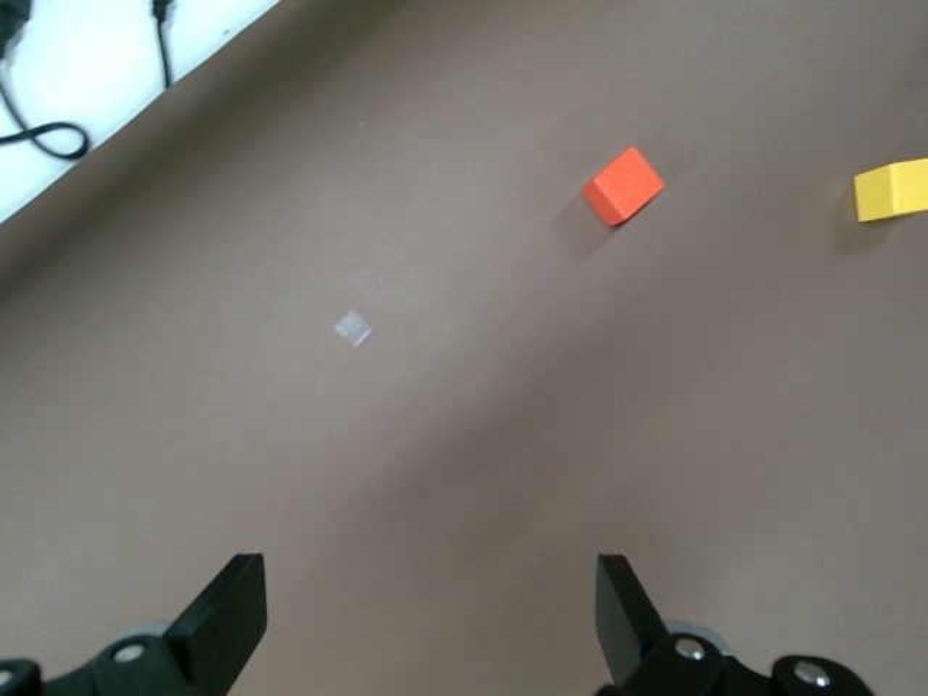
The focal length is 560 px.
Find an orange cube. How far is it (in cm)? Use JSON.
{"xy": [627, 184], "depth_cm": 51.7}
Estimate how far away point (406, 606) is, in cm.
58.4
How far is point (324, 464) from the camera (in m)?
0.567
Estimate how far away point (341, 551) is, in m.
0.574
